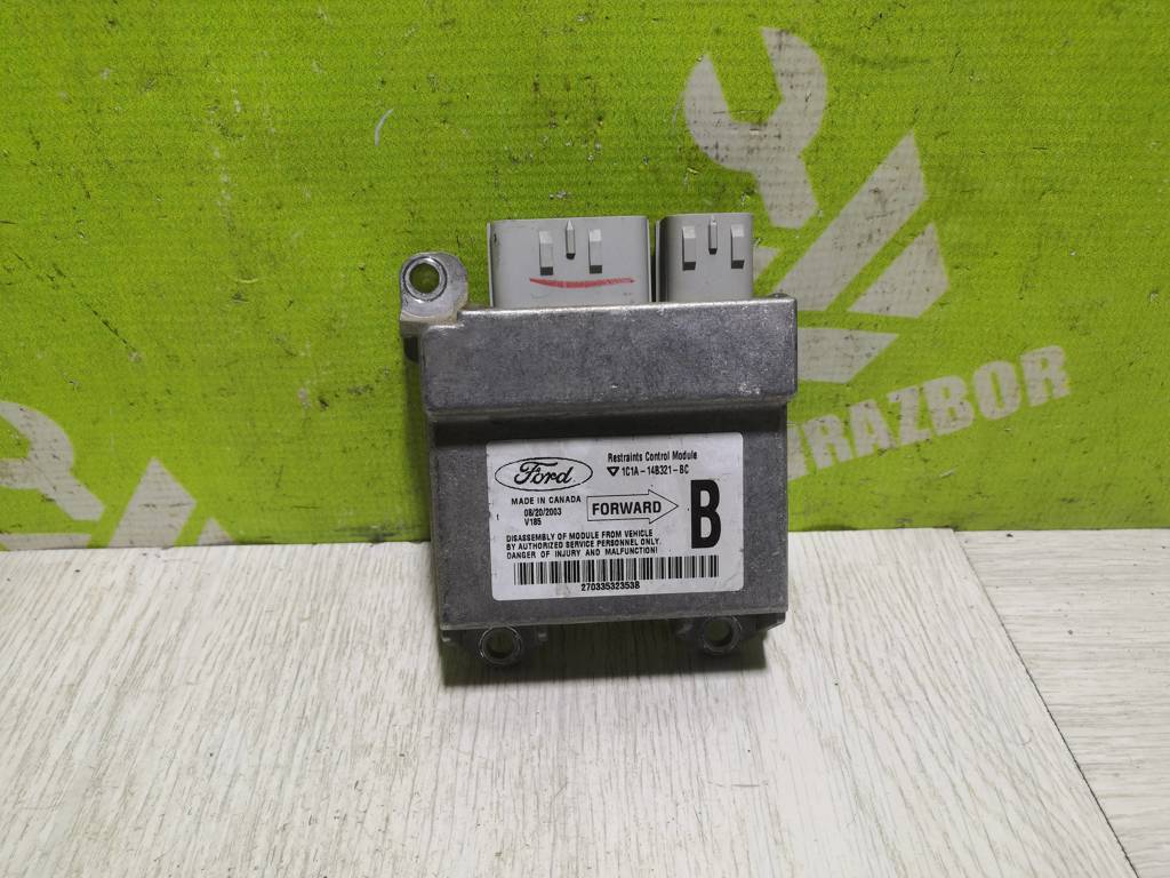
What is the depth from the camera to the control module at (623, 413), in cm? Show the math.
Edges: (507, 219), (507, 666)
True size across the view ≈ 13.3 cm
Size in pixels = 666 - 219 = 447 px
Focal length ≈ 910 px
Depth = focal length * true size / size in pixels = 910 * 13.3 / 447 = 27.1 cm
